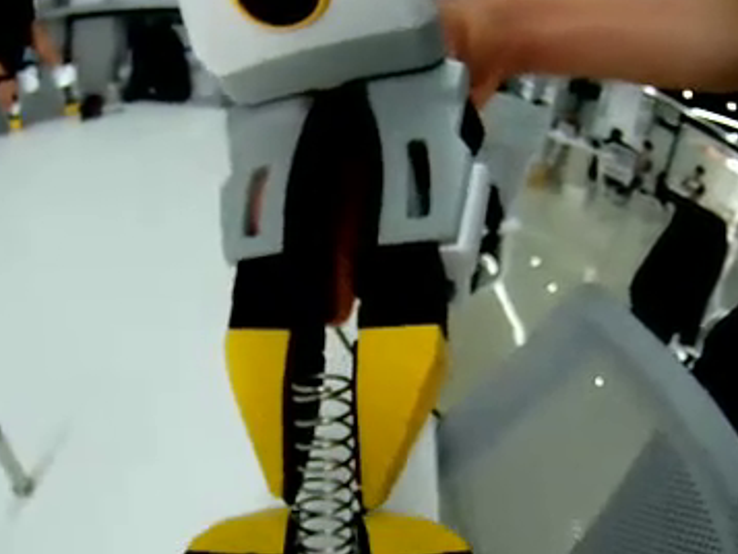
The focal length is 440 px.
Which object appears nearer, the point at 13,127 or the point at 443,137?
the point at 443,137

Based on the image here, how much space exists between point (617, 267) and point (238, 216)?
3418 millimetres

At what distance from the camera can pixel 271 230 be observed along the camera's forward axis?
4.96 inches

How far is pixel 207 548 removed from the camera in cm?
7.3

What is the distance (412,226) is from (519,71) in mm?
162

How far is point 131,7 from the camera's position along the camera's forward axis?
1.709 meters

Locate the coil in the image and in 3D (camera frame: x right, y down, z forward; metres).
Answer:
(327, 462), at (-0.010, 0.049, 0.109)

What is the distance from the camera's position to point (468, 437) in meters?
0.313

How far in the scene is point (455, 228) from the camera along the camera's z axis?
112 millimetres

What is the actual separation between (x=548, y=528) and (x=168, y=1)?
2402mm

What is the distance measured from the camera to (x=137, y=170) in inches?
28.81

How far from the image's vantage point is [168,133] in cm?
105.3

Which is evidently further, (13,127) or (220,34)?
(13,127)

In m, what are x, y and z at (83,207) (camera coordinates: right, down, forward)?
(-0.423, -0.111, 0.552)

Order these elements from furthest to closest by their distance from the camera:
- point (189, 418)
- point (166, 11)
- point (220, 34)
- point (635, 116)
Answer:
point (635, 116) → point (166, 11) → point (189, 418) → point (220, 34)

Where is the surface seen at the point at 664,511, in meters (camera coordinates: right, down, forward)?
(0.163, 0.119, 0.170)

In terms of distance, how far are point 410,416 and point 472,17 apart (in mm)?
181

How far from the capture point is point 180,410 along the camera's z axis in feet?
0.939
